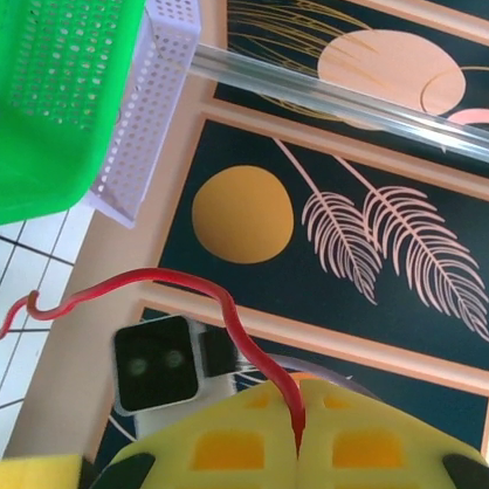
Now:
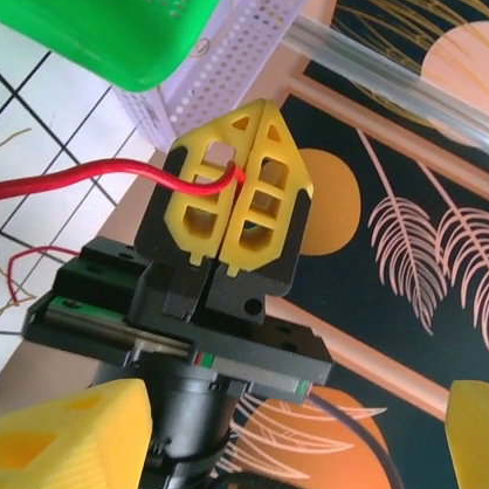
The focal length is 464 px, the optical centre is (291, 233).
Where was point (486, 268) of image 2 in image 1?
[410, 236]
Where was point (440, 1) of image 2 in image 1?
[317, 20]
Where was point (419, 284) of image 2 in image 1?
[357, 264]
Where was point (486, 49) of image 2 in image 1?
[367, 51]
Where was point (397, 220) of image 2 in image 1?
[326, 212]
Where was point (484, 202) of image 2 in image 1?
[398, 178]
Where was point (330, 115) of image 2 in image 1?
[247, 130]
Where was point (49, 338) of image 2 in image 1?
moved
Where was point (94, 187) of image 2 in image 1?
[50, 259]
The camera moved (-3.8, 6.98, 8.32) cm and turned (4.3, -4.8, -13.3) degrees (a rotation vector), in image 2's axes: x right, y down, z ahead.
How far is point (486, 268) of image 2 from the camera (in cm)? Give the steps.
In image 1: (410, 236)
Lens distortion: small
With the camera's turn undone = (410, 236) rotated by (-4.3, 4.8, 13.3) degrees = (445, 304)
Disparity in x = 445 − 486 = -41 px
Pixels from centre = 445 − 291 = 154 px
Depth = (focal length × move right − pixels from centre × move ahead) ÷ disparity = (464 × (-3.8) − 154 × 8.32) ÷ (-41) = (-1763.2 − 1281.28) ÷ (-41) = -3044.48 ÷ (-41) = 74.3 cm
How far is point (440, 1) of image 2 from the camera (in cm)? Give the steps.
In image 1: (317, 20)
Lens distortion: small
With the camera's turn undone = (317, 20) rotated by (-4.3, 4.8, 13.3) degrees = (398, 74)
Disparity in y = 74 − 1 = 73 px
Pixels from centre = 74 − 233 = -159 px
Depth = (focal length × move down − pixels from centre × move ahead) ÷ disparity = (464 × 6.98 − (-159) × 8.32) ÷ 73 = (3238.72 − (-1322.88)) ÷ 73 = 4561.6 ÷ 73 = 62.5 cm
